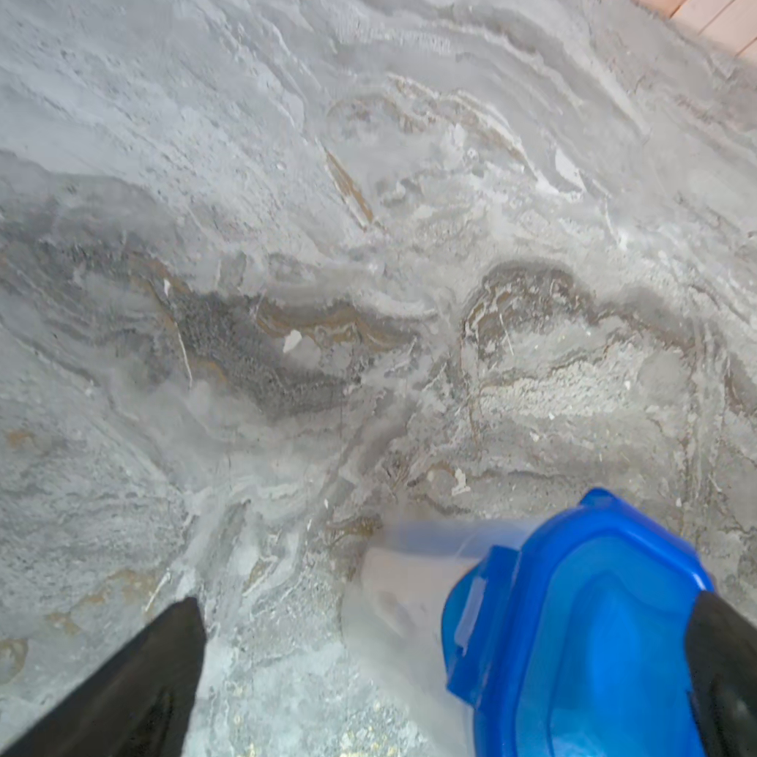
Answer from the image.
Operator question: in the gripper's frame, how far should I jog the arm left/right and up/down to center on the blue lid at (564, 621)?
You'd move 3.1 cm right and 2.8 cm down.
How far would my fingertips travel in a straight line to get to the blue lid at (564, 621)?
4.5 cm, roughly.
